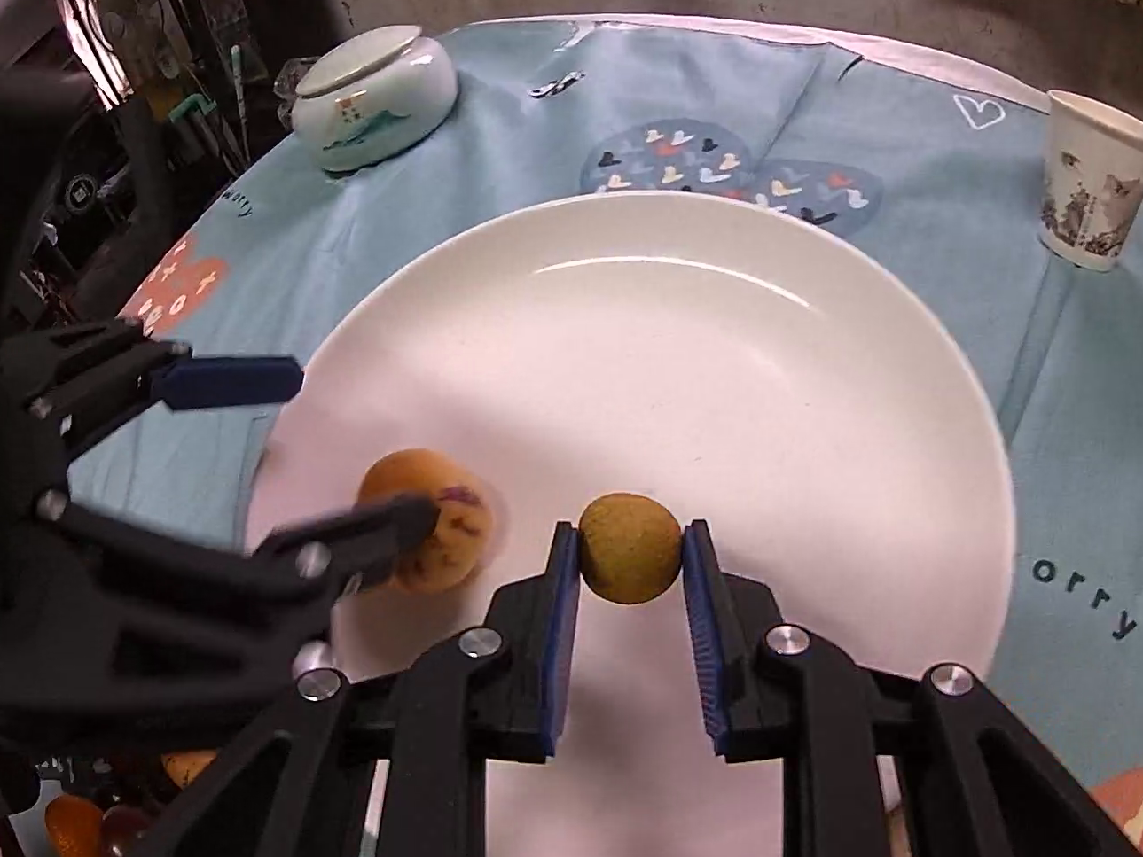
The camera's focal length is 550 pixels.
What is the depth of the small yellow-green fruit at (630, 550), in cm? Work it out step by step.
Actual size ≈ 2.6 cm
Endpoints: (630, 493), (630, 605)
Size in the image = 605 − 493 = 112 px
Depth = focal length × actual size / size in the image = 550 × 2.6 / 112 = 12.8 cm
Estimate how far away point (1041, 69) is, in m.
0.572
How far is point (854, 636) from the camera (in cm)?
13.8
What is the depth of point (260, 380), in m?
0.153
